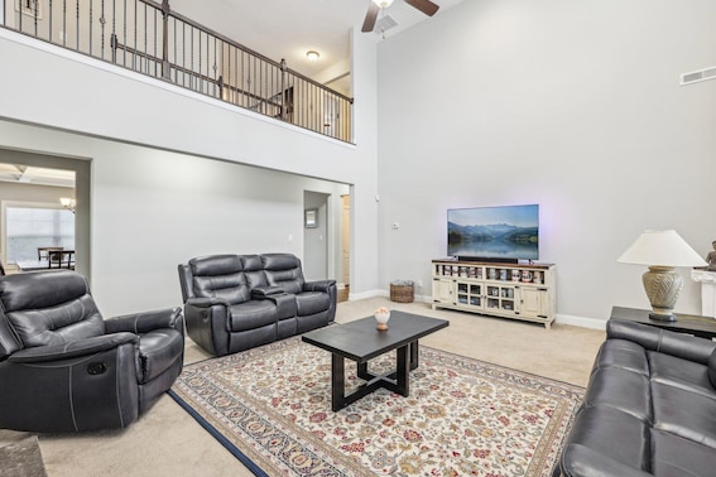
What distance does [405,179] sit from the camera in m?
6.09

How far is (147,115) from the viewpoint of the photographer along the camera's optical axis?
11.5ft

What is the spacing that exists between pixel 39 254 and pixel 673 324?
11.5m

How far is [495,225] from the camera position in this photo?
4.82m

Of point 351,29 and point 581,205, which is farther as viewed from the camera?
point 351,29

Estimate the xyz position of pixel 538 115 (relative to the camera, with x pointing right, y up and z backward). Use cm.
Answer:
(250, 170, -464)

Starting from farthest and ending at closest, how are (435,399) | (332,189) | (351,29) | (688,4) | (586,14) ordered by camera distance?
(332,189) > (351,29) > (586,14) > (688,4) > (435,399)

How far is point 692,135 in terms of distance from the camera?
357cm

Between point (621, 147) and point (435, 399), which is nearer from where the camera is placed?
point (435, 399)

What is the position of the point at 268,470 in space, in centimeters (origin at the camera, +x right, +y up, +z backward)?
(-46, -119, -172)

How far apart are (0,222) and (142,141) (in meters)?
7.53

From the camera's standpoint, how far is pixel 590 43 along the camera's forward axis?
424 cm

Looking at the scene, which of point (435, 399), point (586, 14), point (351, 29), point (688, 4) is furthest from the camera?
point (351, 29)

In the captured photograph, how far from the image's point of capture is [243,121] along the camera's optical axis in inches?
171

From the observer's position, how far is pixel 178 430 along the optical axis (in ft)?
6.84

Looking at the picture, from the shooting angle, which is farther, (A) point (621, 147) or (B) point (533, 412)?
(A) point (621, 147)

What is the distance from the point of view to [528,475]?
166 cm

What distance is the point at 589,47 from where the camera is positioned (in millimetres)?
4247

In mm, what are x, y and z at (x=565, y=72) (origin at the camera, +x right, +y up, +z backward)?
(2737, 2193, -4427)

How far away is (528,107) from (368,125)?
2.79 metres

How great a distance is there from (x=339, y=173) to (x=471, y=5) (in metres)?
3.34

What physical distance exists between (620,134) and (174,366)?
526 cm

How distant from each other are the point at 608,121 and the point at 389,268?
3.88 m
